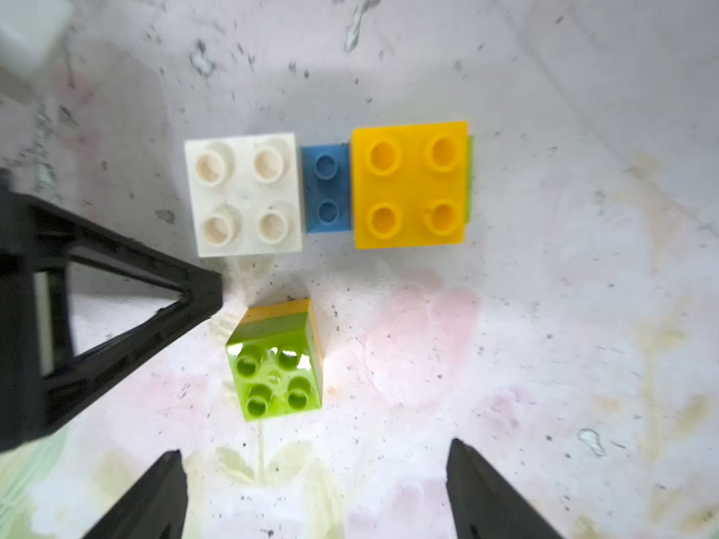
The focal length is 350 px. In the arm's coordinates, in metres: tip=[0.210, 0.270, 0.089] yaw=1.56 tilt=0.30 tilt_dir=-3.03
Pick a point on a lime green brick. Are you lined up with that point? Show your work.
Lime green brick: at (273, 347)
Spot straight below the gripper: (320, 394)
Offset right in the image ≈ -0.018 m
Offset up in the image ≈ 0.019 m
Image right, in the arm's axes = (cos(yaw), sin(yaw)) = (cos(1.56), sin(1.56)) = (0.011, 1.000)
Image up, in the arm's axes = (-sin(yaw), cos(yaw)) = (-1.000, 0.011)
Move = offset right · image right + offset up · image up = -0.018 · (0.011, 1.000) + 0.019 · (-1.000, 0.011) = (-0.019, -0.018) m
Target = tip + move = (0.210, 0.270) + (-0.019, -0.018) = (0.191, 0.252) m
Distance to move = √((-0.019)² + (-0.018)²) = 0.026 m
Lined up (within 0.02 m)? 0.026 ≥ 0.02, so no
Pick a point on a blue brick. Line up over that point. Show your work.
Blue brick: at (331, 189)
Spot straight below the gripper: (320, 394)
Offset right in the image ≈ 0.003 m
Offset up in the image ≈ 0.072 m
Image right, in the arm's axes = (cos(yaw), sin(yaw)) = (cos(1.56), sin(1.56)) = (0.011, 1.000)
Image up, in the arm's axes = (-sin(yaw), cos(yaw)) = (-1.000, 0.011)
Move = offset right · image right + offset up · image up = 0.003 · (0.011, 1.000) + 0.072 · (-1.000, 0.011) = (-0.072, 0.004) m
Target = tip + move = (0.210, 0.270) + (-0.072, 0.004) = (0.138, 0.274) m
Distance to move = √((-0.072)² + 0.004²) = 0.072 m
Lined up to begin with (within 0.02 m)? 0.072 ≥ 0.02, so no
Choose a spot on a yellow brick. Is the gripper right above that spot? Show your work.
Yellow brick: at (407, 162)
Spot straight below the gripper: (320, 394)
Offset right in the image ≈ 0.023 m
Offset up in the image ≈ 0.078 m
Image right, in the arm's axes = (cos(yaw), sin(yaw)) = (cos(1.56), sin(1.56)) = (0.011, 1.000)
Image up, in the arm's axes = (-sin(yaw), cos(yaw)) = (-1.000, 0.011)
Move = offset right · image right + offset up · image up = 0.023 · (0.011, 1.000) + 0.078 · (-1.000, 0.011) = (-0.078, 0.024) m
Target = tip + move = (0.210, 0.270) + (-0.078, 0.024) = (0.132, 0.294) m
Distance to move = √((-0.078)² + 0.024²) = 0.082 m
Lined up (within 0.02 m)? 0.082 ≥ 0.02, so no
